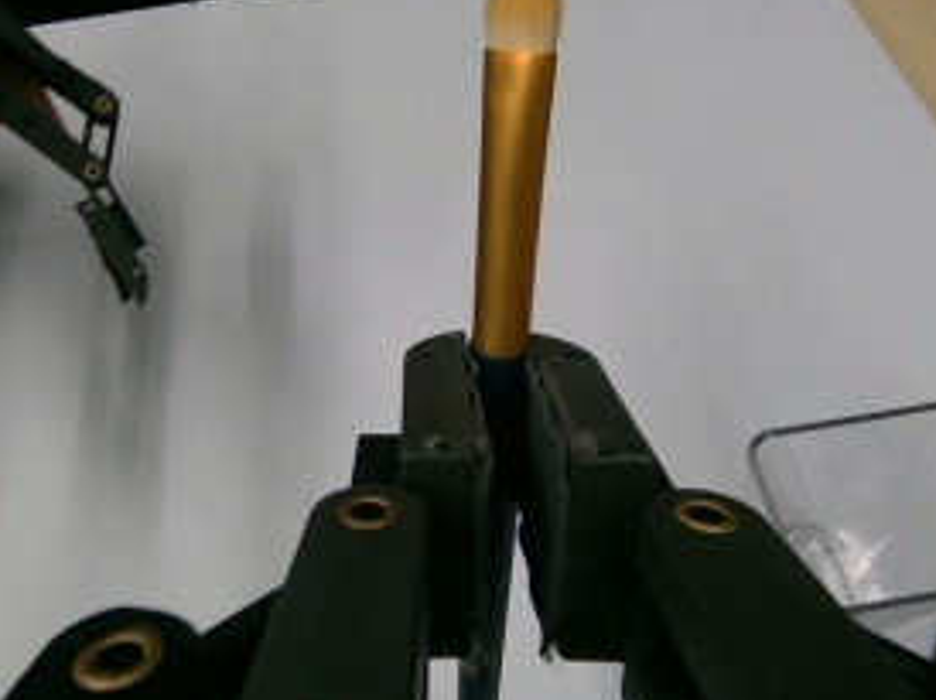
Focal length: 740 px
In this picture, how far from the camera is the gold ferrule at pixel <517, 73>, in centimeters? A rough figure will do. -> 8
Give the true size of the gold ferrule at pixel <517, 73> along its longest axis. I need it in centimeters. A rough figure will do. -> 4
